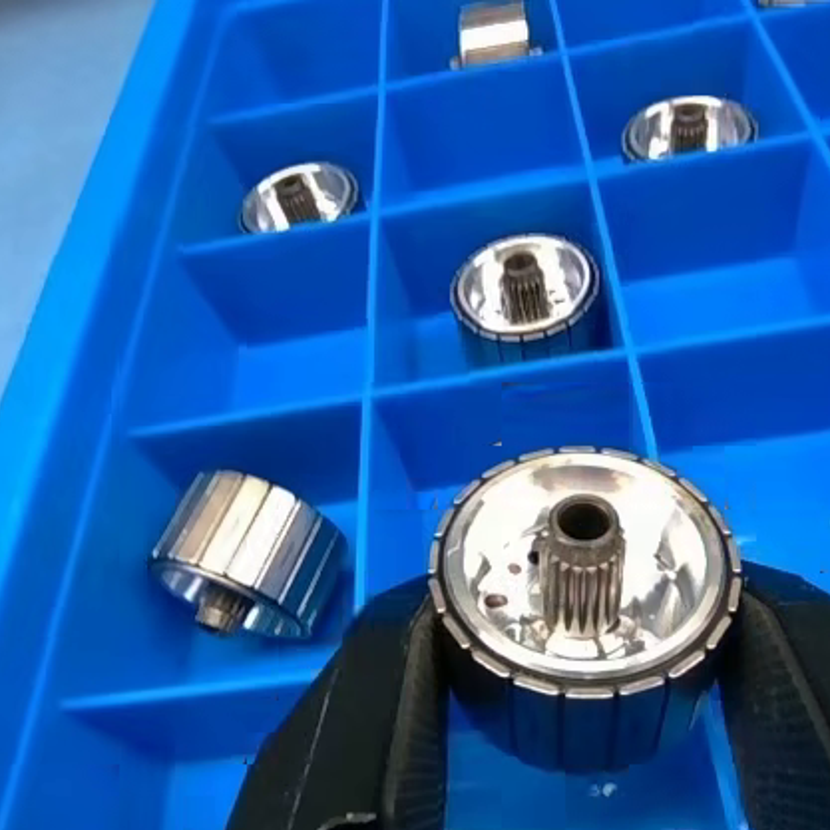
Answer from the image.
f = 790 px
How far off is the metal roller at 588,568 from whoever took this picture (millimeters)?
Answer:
~87 mm
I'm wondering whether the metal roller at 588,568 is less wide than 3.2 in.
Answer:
Yes
